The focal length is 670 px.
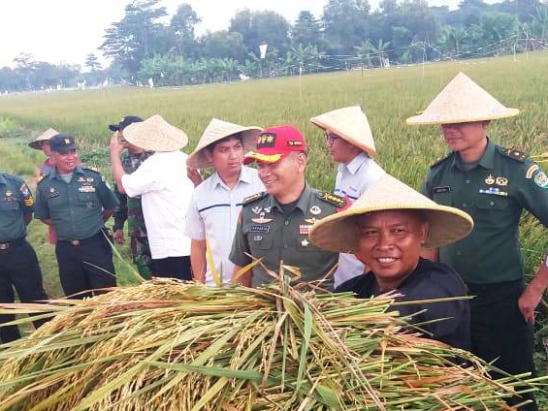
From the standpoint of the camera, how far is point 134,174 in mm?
5137

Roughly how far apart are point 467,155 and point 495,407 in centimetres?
210

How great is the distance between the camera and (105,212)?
578 centimetres

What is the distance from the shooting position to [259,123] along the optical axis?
1330cm

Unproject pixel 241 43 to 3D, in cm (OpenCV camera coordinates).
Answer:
(-250, -1271, 5375)

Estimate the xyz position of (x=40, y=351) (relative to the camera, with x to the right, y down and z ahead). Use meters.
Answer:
(-0.50, 0.31, 1.48)

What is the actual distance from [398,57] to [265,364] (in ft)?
168

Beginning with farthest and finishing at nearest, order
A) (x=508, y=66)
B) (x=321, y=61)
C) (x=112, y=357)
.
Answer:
(x=321, y=61), (x=508, y=66), (x=112, y=357)

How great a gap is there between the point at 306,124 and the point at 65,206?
24.1 feet

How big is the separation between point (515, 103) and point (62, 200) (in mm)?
9802

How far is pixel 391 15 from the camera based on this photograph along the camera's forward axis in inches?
2102

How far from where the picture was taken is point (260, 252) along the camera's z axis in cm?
316

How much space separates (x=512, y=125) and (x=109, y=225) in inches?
236

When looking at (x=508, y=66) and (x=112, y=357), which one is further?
(x=508, y=66)

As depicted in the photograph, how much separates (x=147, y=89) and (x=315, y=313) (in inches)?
1764

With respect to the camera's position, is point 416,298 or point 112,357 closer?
point 112,357

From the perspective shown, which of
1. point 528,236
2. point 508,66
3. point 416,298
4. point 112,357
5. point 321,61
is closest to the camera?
point 112,357

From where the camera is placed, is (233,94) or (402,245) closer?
(402,245)

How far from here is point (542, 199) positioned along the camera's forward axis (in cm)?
320

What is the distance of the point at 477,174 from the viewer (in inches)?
132

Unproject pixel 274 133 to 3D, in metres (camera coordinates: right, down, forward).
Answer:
(0.01, -0.32, 3.05)

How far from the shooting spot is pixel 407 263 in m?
2.23

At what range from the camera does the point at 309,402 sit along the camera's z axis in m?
1.32
